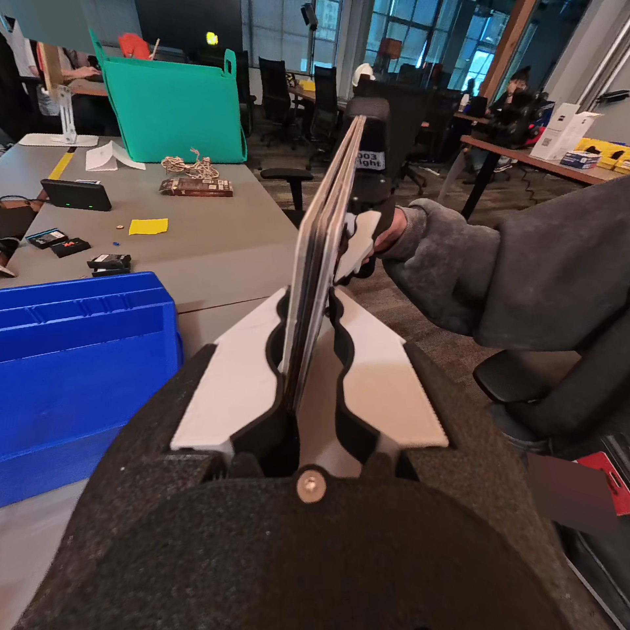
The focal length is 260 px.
What's the range from the camera to the green bag seen at (170, 109)?
[A] 52.1 inches [B] 34.5 inches
B
The point at (18, 575) — depth?
[A] 2.1 inches [B] 4.2 inches [C] 8.4 inches [D] 16.8 inches
C
For this image, is the camera closer to the point at (599, 419) or not, when compared with the flat jigsaw puzzle board seen at (327, 221)?
[A] No [B] Yes
A
Range to the chair armrest seen at (528, 382)?
[A] 16.9 inches [B] 24.2 inches
A
How far back from the lens is the point at (280, 537)?
[A] 1.8 inches [B] 0.9 inches [C] 0.6 inches [D] 1.2 inches
A
Estimate how far from the lens the point at (0, 70) is.
[A] 135.6 inches [B] 272.2 inches [C] 67.6 inches
C
What's the depth of the point at (474, 161) in this frame?
[A] 286.4 inches [B] 628.6 inches [C] 130.5 inches [D] 59.4 inches
C
Give an estimate of the distance between the green bag seen at (170, 109) and the chair armrest seen at (528, 382).
[A] 32.7 inches [B] 48.4 inches
B
